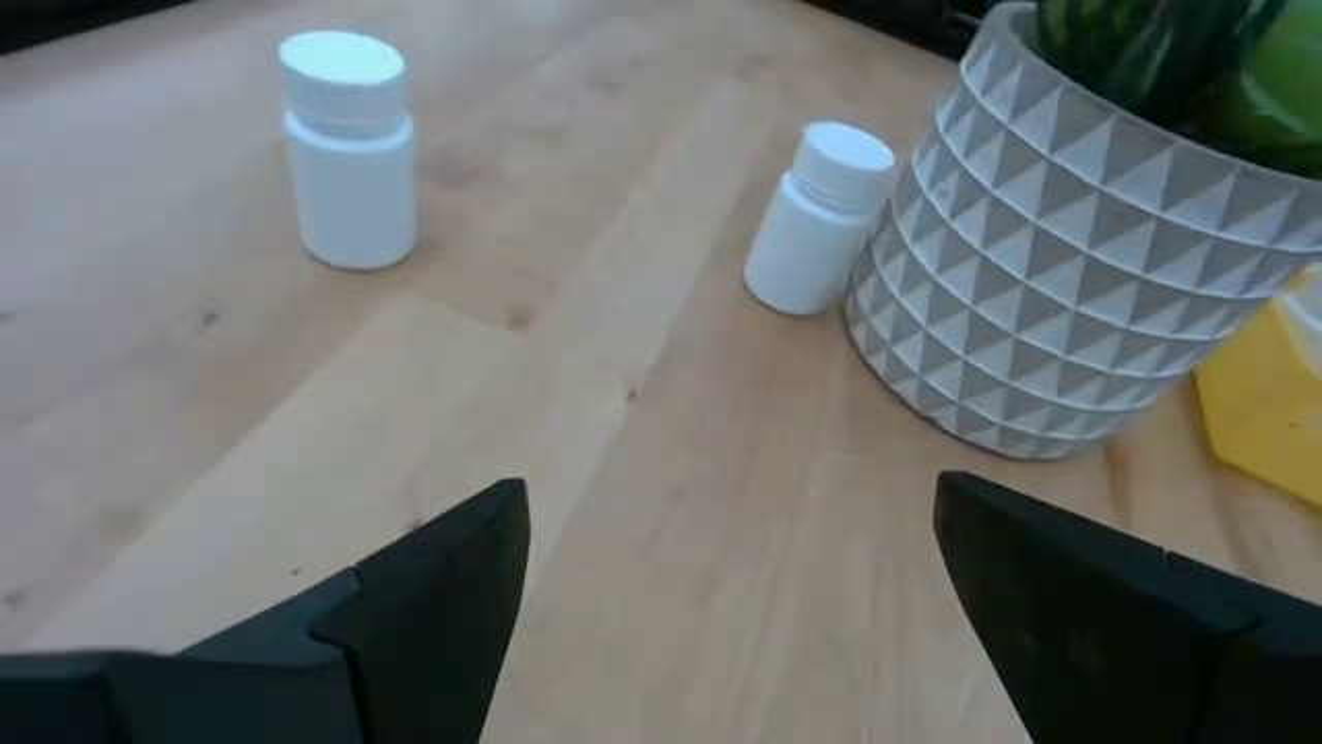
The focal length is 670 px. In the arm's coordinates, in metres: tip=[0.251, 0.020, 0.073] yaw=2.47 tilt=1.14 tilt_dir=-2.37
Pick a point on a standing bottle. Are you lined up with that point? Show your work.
Standing bottle: pixel (348, 151)
Going straight down, the gripper lands at: (616, 681)
Offset right in the image ≈ -0.104 m
Offset up in the image ≈ 0.134 m
Image right, in the arm's axes = (cos(yaw), sin(yaw)) = (cos(2.47), sin(2.47)) = (-0.783, 0.622)
Image up, in the arm's axes = (-sin(yaw), cos(yaw)) = (-0.622, -0.783)
Move = offset right × image right + offset up × image up = -0.104 × (-0.783, 0.622) + 0.134 × (-0.622, -0.783) = (-0.002, -0.170) m
Goal = tip + move = (0.251, 0.020) + (-0.002, -0.170) = (0.249, -0.150) m
Distance to move = √((-0.002)² + (-0.170)²) = 0.170 m
Lined up (within 0.02 m)? 0.170 ≥ 0.02, so no
